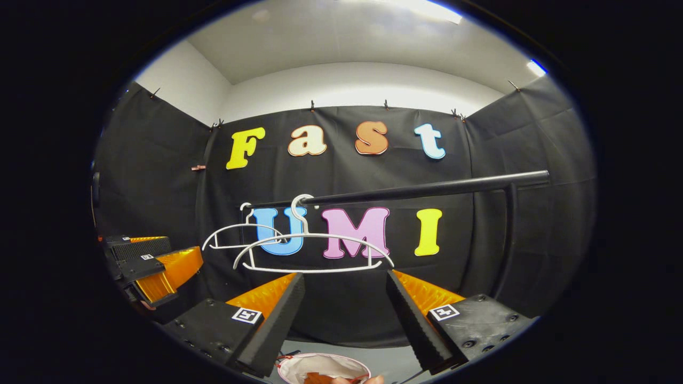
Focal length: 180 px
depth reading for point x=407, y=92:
122cm
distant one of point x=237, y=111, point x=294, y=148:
Point x=237, y=111
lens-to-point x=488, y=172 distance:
76cm
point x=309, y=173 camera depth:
91cm
